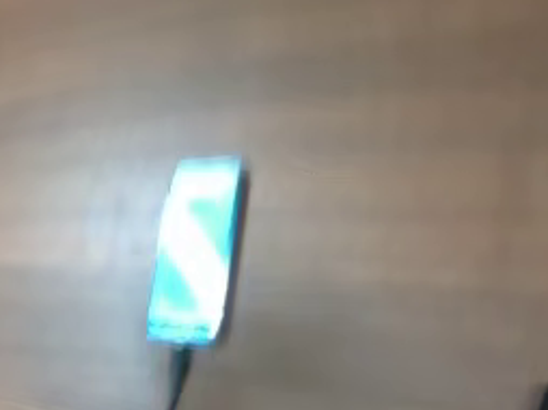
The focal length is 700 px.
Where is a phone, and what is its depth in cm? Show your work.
Position in the image: (203, 206)
Edge pixels: (185, 343), (209, 157)
Size in pixels = √((209 − 185)² + (343 − 157)²) = 188 px
Physical size ≈ 15.8 cm
Distance = focal length × physical size / size in pixels = 700 × 15.8 / 188 = 58.8 cm
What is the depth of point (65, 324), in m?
0.625
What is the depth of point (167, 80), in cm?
67.1
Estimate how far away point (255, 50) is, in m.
0.631
